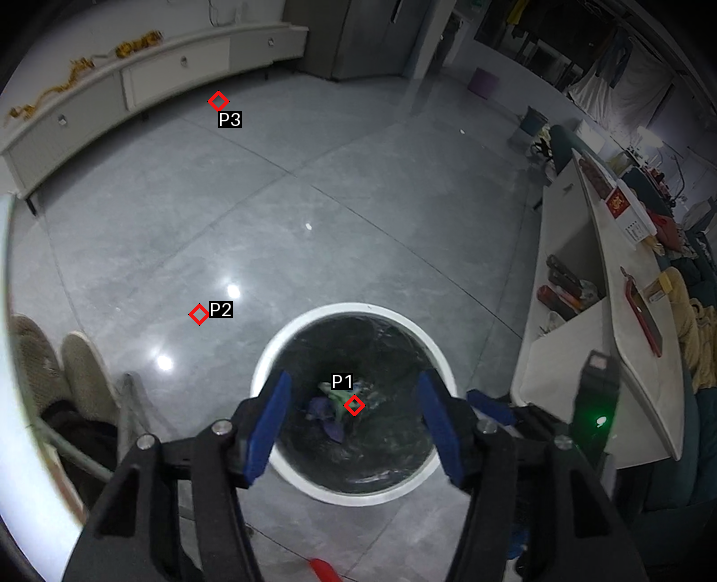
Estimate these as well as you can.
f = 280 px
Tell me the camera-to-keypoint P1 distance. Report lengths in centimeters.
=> 46.9 cm
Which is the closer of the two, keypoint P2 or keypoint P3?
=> Keypoint P2
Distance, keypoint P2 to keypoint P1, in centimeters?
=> 39.1 cm
